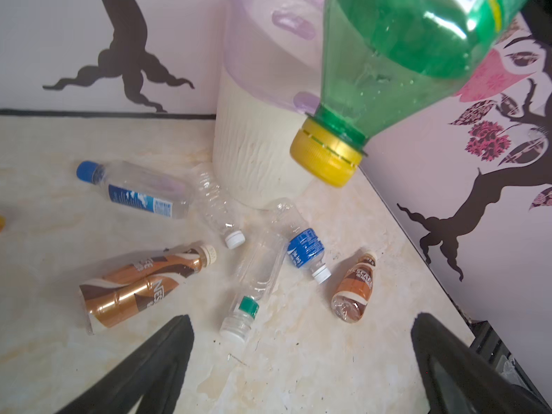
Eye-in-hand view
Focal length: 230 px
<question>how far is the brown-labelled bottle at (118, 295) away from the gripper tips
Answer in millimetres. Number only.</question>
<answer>282</answer>
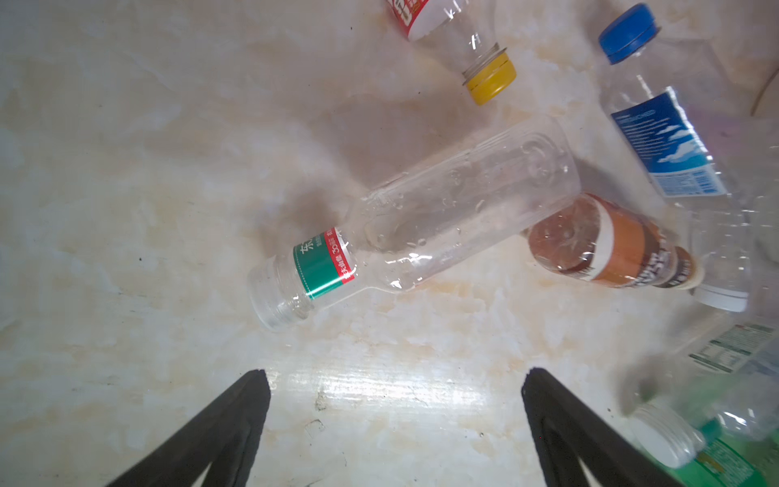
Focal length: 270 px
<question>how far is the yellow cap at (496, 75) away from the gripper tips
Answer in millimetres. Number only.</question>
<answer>173</answer>
